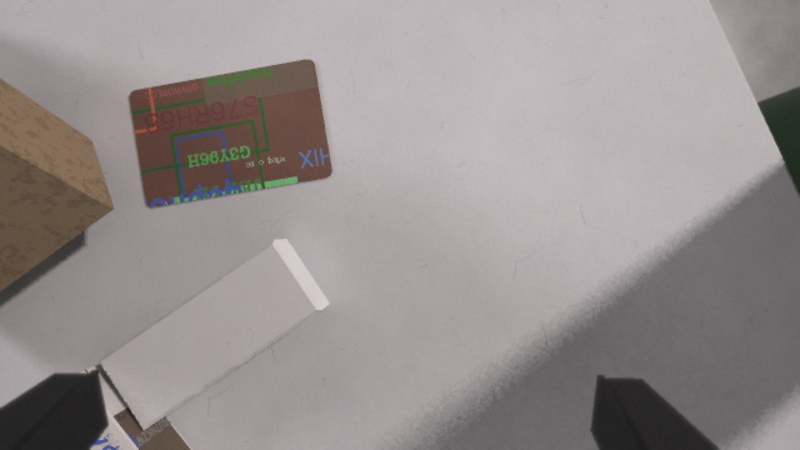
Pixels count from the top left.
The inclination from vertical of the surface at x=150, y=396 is 90 deg.
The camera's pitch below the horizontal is 87 deg.
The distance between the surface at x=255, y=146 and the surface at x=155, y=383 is 4.3 inches.
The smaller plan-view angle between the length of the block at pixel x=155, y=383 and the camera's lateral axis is 34 deg.
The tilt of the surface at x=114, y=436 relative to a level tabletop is 1 deg.
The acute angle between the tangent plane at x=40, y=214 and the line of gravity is 29 deg.
